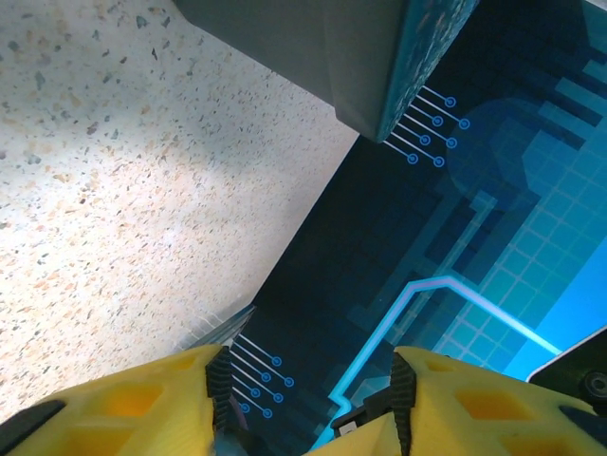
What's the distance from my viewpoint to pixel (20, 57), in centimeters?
roughly 8.1 centimeters
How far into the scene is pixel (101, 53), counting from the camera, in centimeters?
roughly 9.8 centimeters
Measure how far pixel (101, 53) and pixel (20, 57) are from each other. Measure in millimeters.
roughly 21 millimeters
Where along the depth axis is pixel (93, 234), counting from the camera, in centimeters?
roughly 14.1 centimeters
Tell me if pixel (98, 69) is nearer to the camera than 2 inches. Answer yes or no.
no
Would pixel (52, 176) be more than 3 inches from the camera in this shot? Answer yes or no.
yes
